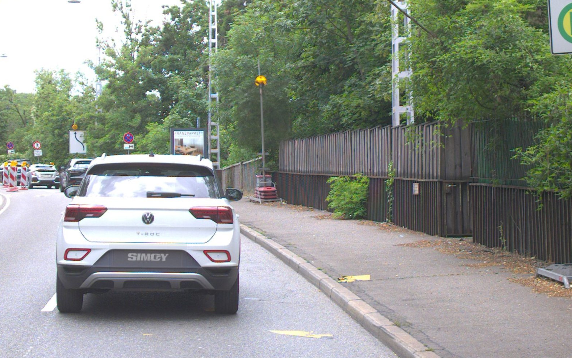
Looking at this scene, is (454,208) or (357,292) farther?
(454,208)

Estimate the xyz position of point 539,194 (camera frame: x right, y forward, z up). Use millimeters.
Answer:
(3150, 15510, -186)

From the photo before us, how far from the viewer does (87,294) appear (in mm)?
11081

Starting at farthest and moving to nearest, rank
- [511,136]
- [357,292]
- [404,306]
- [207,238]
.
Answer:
[511,136]
[357,292]
[404,306]
[207,238]

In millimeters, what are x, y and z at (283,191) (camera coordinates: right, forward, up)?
(-77, 37618, -381)

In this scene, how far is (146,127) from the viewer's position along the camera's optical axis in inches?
2818

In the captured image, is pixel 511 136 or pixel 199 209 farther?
pixel 511 136

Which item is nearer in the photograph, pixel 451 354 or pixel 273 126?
pixel 451 354

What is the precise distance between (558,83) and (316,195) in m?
19.8

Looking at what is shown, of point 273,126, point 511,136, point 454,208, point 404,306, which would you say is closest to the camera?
point 404,306

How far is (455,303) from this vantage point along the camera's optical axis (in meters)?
12.1

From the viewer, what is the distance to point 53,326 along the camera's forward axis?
1121 centimetres

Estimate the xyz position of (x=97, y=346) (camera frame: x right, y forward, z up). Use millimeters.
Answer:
(-1540, 10103, -1360)

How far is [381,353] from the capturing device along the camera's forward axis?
9.91 metres

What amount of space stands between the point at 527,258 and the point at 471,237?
470cm

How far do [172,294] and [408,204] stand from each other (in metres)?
13.0

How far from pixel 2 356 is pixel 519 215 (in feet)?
29.4

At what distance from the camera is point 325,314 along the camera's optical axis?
1261 centimetres

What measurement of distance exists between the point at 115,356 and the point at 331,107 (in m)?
33.1

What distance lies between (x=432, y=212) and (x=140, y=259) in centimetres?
1144

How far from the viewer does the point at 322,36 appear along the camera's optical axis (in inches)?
1482

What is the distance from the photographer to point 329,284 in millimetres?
14863

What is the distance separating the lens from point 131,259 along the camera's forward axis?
11.0 metres
